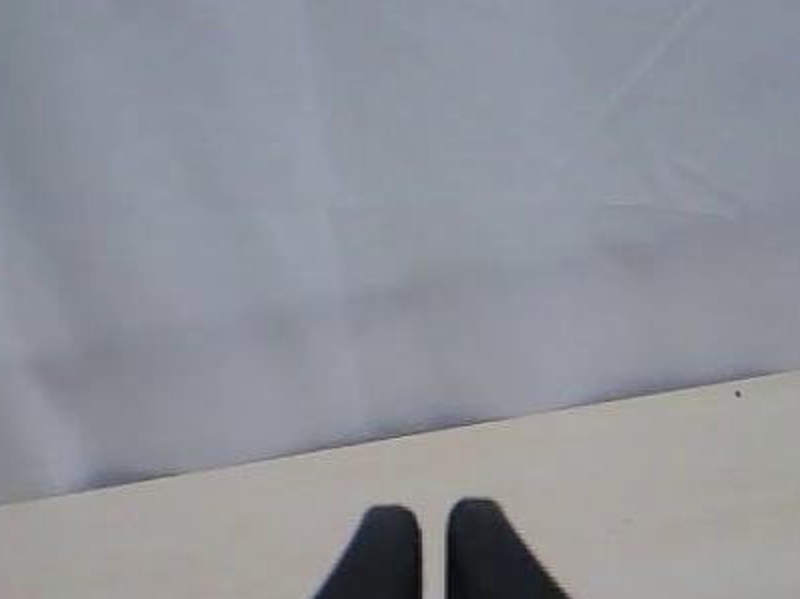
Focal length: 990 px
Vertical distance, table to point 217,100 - 26.8 centimeters
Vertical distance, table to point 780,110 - 18.4 centimeters
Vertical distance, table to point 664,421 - 0.0 centimeters
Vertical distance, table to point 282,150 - 22.7 centimeters
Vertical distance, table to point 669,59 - 22.9 centimeters
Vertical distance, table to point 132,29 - 32.3 centimeters
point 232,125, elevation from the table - 25.0 centimeters
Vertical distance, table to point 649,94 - 21.1 centimeters
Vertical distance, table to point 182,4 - 33.0 centimeters
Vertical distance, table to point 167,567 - 0.0 centimeters
